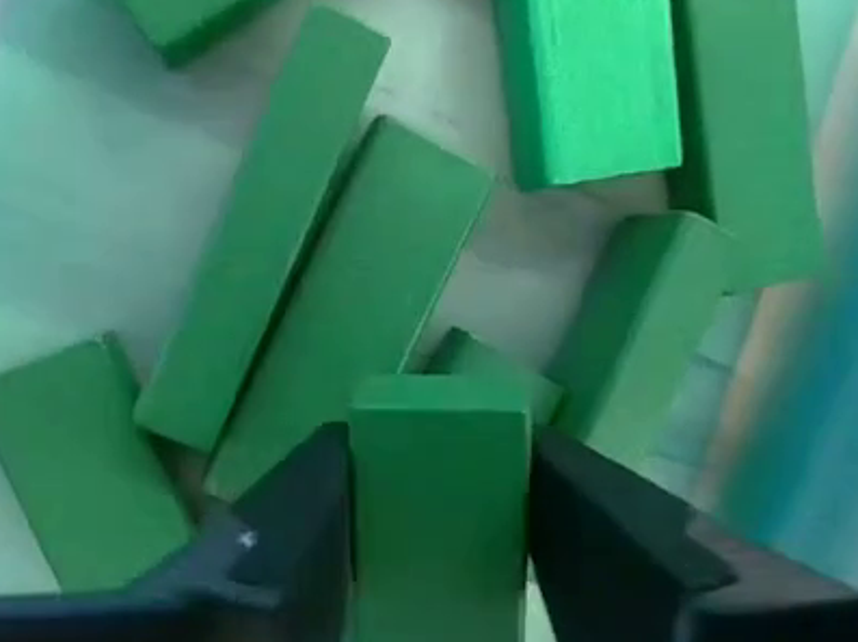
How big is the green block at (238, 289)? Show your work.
True size ≈ 7.8 cm
Endpoints: (175, 439), (353, 21)
Size in pixels = √((353 - 175)² + (439 - 21)²) = 454 px
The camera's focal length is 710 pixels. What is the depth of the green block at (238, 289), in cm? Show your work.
Depth = focal length × true size / size in pixels = 710 × 7.8 / 454 = 12.2 cm
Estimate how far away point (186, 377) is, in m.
0.121
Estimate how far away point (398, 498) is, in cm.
8.9
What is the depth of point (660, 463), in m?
0.163
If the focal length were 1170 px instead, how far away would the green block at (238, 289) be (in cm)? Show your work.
Depth = focal length × true size / size in pixels = 1170 × 7.8 / 454 = 20.1 cm
